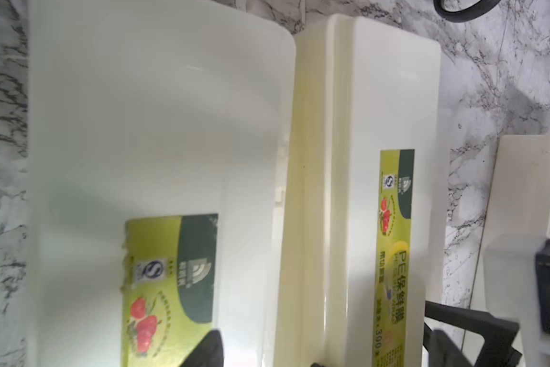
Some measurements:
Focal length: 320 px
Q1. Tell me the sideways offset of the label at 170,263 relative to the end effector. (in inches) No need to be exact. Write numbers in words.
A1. Two inches left.

